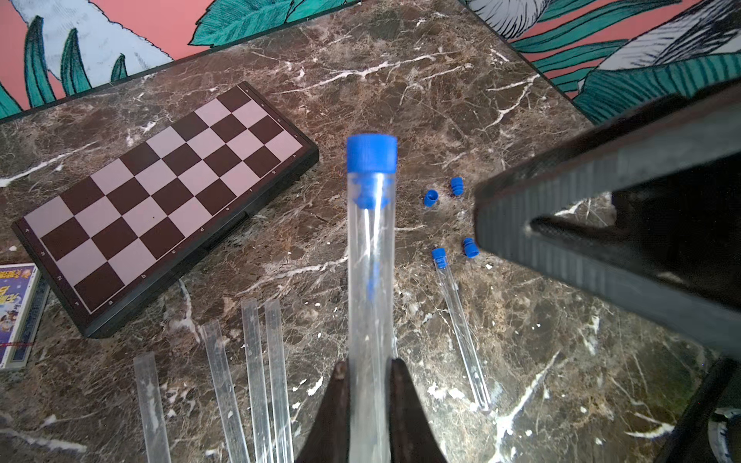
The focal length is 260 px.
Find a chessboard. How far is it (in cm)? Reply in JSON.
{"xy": [114, 237], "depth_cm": 26.0}
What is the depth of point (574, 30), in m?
0.46
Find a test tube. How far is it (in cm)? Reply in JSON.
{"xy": [371, 150], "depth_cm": 7.6}
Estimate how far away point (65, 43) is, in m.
0.33
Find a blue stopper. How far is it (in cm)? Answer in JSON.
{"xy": [430, 198], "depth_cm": 33.8}
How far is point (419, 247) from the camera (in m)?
0.32
